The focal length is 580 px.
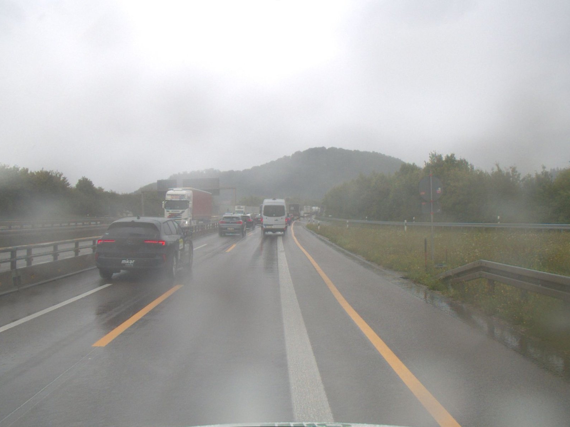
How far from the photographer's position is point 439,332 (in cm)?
786

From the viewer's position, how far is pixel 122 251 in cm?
1264

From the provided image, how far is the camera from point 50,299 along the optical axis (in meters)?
10.5

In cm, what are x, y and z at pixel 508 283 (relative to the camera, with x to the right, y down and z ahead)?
(372, 110, 966)

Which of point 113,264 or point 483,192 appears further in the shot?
point 483,192

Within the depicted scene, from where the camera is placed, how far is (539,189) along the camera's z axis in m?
48.6

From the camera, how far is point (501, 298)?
369 inches

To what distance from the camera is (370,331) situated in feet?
25.9

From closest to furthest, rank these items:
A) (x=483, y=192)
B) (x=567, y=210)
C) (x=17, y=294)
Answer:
(x=17, y=294), (x=567, y=210), (x=483, y=192)

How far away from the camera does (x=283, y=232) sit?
41.0m

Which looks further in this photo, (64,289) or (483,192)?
(483,192)

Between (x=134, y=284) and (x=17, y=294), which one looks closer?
(x=17, y=294)

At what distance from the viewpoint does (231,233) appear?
134 feet

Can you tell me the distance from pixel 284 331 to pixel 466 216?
55041mm

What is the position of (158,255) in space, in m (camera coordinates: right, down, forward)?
(-2.78, 0.88, 12.64)

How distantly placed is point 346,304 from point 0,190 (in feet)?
255

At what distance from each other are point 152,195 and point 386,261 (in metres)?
8.61

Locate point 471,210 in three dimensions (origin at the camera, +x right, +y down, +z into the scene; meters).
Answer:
(18.81, -0.31, 58.40)

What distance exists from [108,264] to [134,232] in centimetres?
86

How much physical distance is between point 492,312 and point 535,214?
142 feet

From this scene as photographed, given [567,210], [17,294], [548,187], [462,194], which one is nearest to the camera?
[17,294]

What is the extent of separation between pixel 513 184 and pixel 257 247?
25929 millimetres

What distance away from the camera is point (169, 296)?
11.1 metres
